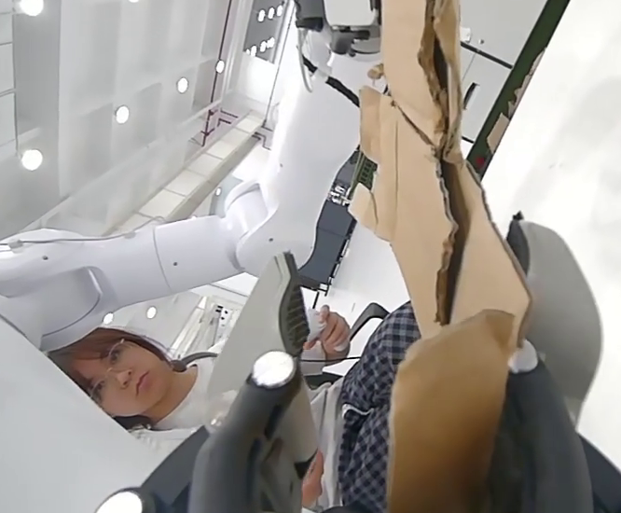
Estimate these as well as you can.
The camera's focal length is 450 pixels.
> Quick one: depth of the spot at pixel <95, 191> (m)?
Approx. 5.574 m
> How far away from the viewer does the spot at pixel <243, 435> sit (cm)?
Approx. 7.9 cm
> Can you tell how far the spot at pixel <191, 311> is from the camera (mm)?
Approx. 5798 mm
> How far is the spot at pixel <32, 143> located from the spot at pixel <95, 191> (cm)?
Approx. 89.1 cm
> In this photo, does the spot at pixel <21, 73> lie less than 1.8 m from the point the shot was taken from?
No
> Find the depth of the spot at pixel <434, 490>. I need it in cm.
Approx. 7.9 cm
